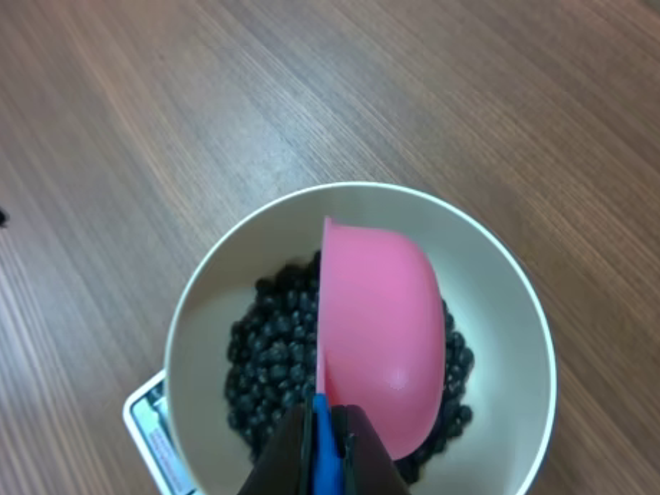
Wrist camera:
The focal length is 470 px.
Along where the gripper points, the separation between its tips and the bowl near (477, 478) is 7.8cm.
Aiming the tool tip at the bowl without moving forward requires 6.8cm right and 10.7cm down.
The up/down offset of the pink scoop from the tool axis, in the gripper frame, is 0.7cm up.
Only counting the approach direction, the scale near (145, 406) is forward of the fingertip plane by 15.5cm.
Along the gripper's pointing direction, the pink scoop lies ahead of the fingertips by 3.5cm.
Laterally, the pink scoop lies away from the gripper tips by 1.4cm right.
The side of the gripper that the scale is on is the left.
